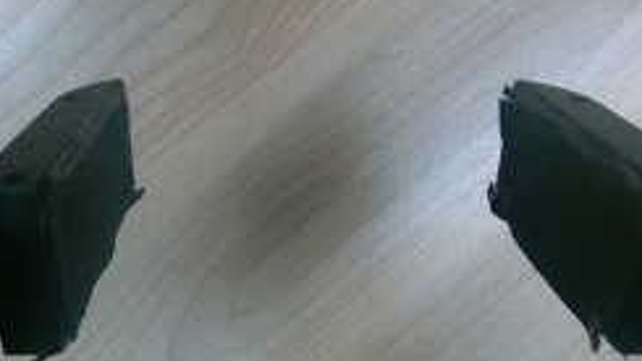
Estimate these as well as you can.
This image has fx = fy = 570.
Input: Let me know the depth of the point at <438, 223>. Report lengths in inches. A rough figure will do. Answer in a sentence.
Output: The distance between the lens and the point at <438, 223> is 6 in.
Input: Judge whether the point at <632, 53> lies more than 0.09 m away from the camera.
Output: Yes
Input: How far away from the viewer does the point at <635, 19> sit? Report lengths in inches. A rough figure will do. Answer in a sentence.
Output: Seen from the camera, the point at <635, 19> lies at a depth of 6 in.
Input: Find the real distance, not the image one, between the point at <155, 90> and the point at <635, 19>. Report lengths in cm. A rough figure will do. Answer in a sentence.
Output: Between the point at <155, 90> and the point at <635, 19>, the distance is 14 cm.
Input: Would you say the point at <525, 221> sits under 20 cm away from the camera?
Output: Yes
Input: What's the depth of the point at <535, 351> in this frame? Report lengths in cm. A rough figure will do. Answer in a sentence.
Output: Looking through the camera, the point at <535, 351> is about 17 cm away.
